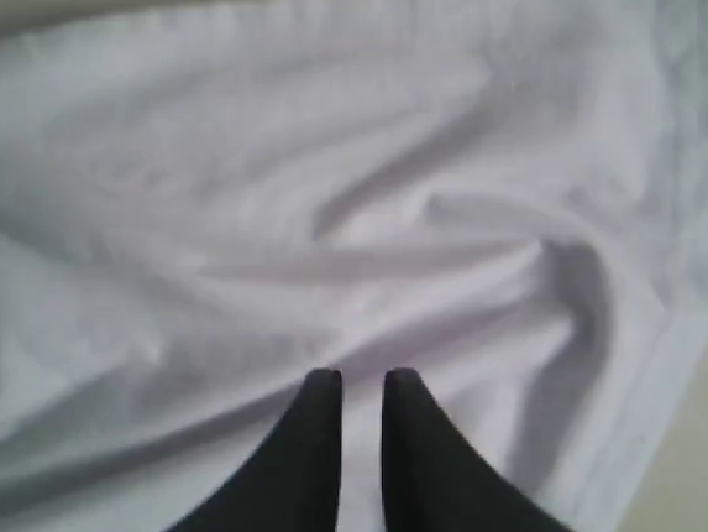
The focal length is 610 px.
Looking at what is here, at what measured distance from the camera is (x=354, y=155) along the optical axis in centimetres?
20.7

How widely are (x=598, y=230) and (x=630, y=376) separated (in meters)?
0.05

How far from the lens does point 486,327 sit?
213mm

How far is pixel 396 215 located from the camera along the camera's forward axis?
0.21 meters

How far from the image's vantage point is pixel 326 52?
0.20m

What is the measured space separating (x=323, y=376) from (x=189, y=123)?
12.9 cm

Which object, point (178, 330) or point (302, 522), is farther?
point (178, 330)

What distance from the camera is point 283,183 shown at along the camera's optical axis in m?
0.21

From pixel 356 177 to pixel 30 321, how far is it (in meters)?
0.13

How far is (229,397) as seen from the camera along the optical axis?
22.1 centimetres

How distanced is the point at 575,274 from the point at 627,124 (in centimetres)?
5.3

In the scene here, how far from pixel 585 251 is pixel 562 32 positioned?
0.07 metres

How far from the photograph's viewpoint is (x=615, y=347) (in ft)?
0.70

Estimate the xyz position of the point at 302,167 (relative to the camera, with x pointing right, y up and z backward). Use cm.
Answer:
(-1.8, 3.4, -20.8)

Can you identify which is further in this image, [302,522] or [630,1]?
[630,1]

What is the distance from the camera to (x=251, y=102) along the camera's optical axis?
0.21m

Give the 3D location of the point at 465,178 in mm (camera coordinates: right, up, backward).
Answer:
(38, 30, -206)

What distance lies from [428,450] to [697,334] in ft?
0.54

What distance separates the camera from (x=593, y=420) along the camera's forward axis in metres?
0.22

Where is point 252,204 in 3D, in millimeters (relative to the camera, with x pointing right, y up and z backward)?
(-35, 21, -211)

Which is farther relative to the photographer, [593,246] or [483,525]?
[593,246]
